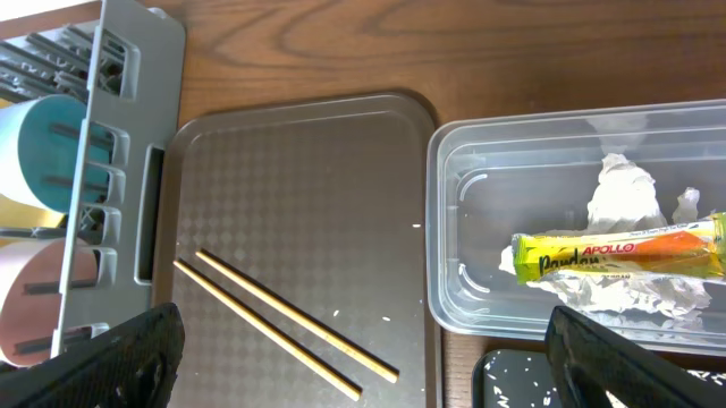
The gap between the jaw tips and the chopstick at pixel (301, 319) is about 274 mm.
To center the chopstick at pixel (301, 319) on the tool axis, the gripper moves 57 mm to the left and 176 mm down.
